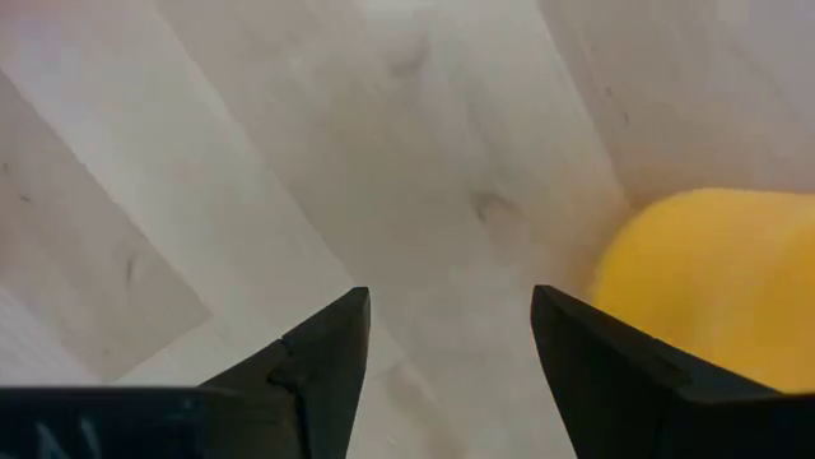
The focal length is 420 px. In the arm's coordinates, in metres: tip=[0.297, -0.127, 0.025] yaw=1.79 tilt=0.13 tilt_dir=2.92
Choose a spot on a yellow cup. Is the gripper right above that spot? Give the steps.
Yellow cup: pixel (699, 292)
Going straight down, the gripper lands at: (434, 261)
Error right in the picture ≈ 0.069 m
Error up in the picture ≈ 0.001 m
Picture right, in the arm's axes = (cos(yaw), sin(yaw)) = (cos(1.79), sin(1.79)) = (-0.217, 0.976)
Picture up, in the arm's axes = (-sin(yaw), cos(yaw)) = (-0.976, -0.217)
Move = error right × picture right + error up × picture up = 0.069 × (-0.217, 0.976) + 0.001 × (-0.976, -0.217) = (-0.016, 0.067) m
Goal = tip + move = (0.297, -0.127) + (-0.016, 0.067) = (0.281, -0.060) m
Distance to move = √((-0.016)² + 0.067²) = 0.069 m
Lined up (within 0.02 m)? 0.069 ≥ 0.02, so no
